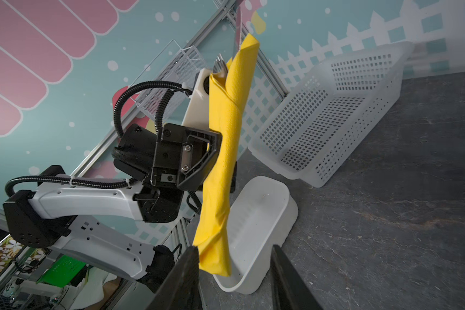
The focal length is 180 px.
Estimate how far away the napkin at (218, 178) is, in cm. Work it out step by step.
Physical span ≈ 16.1 cm
Opposite edges: (207, 271), (233, 58)
Span in pixels = √((233 − 207)² + (271 − 58)²) = 215 px
Distance = focal length × physical span ÷ span in pixels = 180 × 16.1 ÷ 215 = 13.5 cm
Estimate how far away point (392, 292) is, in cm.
24.7
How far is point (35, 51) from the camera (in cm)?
53.6
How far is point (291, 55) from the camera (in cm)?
68.9
